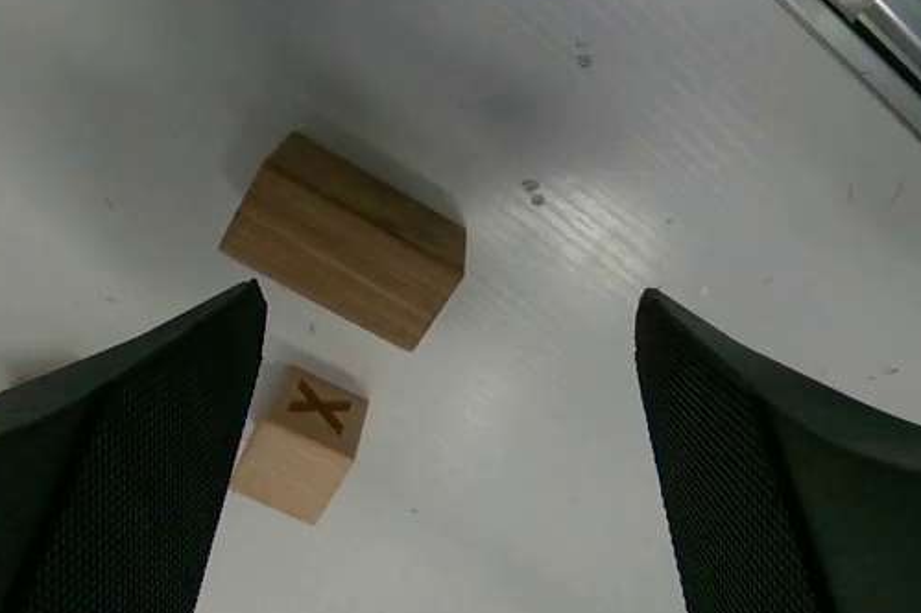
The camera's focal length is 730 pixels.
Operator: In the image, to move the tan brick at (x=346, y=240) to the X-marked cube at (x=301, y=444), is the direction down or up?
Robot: Down
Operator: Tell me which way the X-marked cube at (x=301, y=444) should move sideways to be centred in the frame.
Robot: Right
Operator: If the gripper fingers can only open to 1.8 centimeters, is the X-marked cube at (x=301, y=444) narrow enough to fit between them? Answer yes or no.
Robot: No
